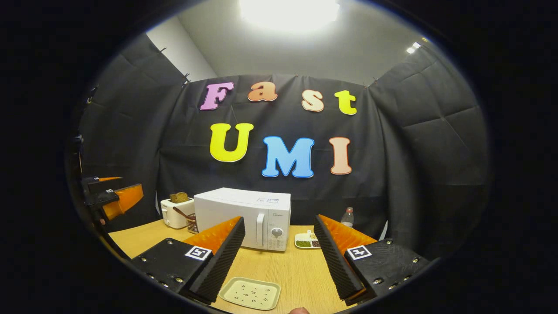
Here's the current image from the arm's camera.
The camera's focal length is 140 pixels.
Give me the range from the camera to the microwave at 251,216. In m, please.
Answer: 0.465 m
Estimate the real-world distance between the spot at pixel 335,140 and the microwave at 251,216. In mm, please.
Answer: 774 mm
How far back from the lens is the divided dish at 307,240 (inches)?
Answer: 21.8 in
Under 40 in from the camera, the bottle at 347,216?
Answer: yes
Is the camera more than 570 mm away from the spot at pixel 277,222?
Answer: no
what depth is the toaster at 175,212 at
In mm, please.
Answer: 496 mm
